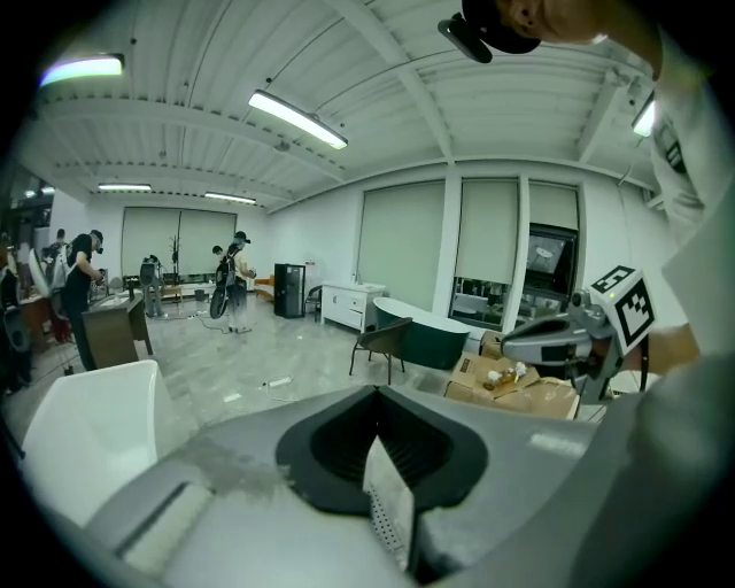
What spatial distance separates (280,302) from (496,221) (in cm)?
381.4

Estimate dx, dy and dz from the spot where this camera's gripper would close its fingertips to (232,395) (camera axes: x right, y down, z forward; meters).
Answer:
(-1.150, 0.765, 0.980)

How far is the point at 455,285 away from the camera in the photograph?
7.578ft

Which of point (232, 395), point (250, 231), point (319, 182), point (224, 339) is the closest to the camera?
point (232, 395)

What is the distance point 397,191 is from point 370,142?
900mm

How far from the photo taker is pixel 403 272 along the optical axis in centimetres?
269.4

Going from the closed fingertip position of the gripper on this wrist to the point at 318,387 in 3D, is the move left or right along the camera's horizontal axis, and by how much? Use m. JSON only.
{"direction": "left", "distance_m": 0.475}

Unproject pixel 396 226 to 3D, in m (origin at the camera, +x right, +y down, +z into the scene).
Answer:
(0.424, -1.144, 2.684)

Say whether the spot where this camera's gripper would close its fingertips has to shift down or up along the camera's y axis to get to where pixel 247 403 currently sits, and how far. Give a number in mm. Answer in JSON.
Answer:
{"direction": "down", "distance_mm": 787}

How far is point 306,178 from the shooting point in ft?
9.94

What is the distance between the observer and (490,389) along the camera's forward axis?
843mm

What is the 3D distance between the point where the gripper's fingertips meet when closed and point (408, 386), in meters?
1.69

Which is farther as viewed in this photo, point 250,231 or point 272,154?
point 250,231

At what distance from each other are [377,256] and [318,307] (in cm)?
172.3

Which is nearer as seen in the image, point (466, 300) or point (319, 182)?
point (466, 300)

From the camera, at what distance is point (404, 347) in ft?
6.50

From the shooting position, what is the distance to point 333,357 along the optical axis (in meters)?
1.97

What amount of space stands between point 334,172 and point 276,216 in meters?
3.12

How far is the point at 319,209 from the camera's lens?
11.604 ft

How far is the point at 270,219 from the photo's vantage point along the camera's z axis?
4.82 m

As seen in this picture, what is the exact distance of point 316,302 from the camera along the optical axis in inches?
129.67

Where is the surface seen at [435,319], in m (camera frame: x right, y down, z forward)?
(0.852, 0.300, 2.177)

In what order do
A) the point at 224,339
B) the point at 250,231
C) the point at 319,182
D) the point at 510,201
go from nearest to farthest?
the point at 510,201 < the point at 224,339 < the point at 319,182 < the point at 250,231

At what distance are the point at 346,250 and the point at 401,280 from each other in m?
1.22

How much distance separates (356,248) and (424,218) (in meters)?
1.31

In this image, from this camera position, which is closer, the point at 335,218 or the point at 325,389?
the point at 325,389

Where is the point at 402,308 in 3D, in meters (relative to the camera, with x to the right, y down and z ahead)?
(0.435, 0.157, 2.338)
